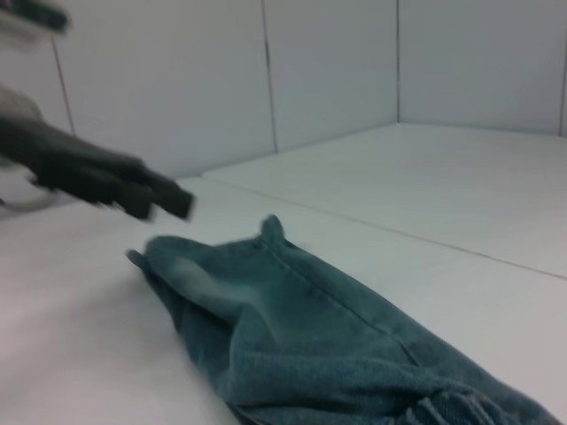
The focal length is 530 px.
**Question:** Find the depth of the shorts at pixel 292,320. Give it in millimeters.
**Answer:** About 422 millimeters.

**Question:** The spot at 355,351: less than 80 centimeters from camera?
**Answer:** Yes.

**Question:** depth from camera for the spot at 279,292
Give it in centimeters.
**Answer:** About 46.5 centimeters.

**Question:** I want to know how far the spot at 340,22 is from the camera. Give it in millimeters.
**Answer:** About 1138 millimeters.

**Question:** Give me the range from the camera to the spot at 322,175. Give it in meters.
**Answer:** About 0.912 meters.

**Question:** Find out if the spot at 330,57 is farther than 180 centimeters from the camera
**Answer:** No.

